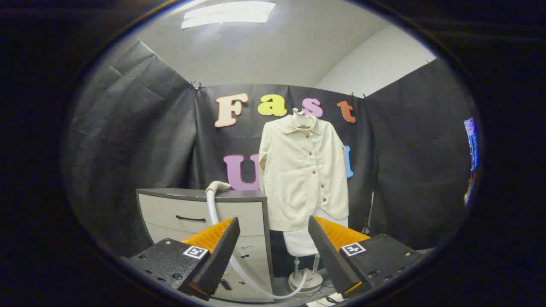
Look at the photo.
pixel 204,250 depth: 6.5 centimeters
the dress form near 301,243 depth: 52.8 centimeters
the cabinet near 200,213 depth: 37.5 centimeters
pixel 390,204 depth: 89.2 centimeters
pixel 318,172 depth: 65.8 centimeters
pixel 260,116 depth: 106.7 centimeters
